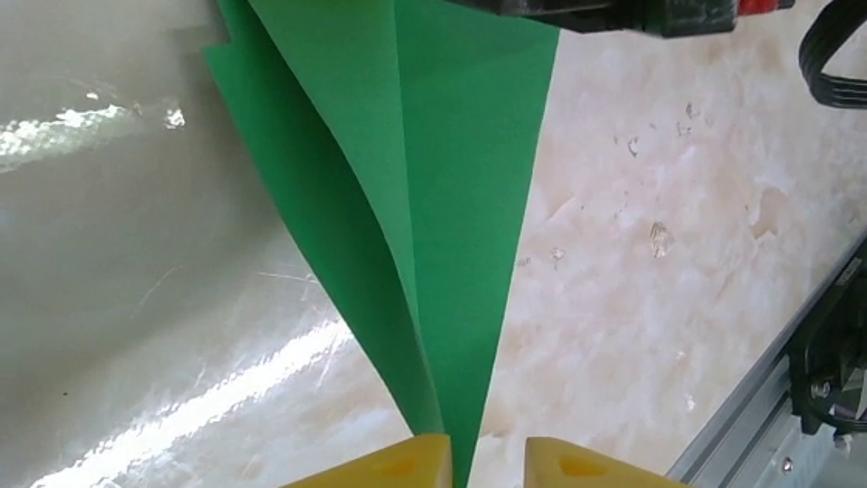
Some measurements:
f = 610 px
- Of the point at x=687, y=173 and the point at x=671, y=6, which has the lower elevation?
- The point at x=687, y=173
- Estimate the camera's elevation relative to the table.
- ~12.6 cm
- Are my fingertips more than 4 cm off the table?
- Yes
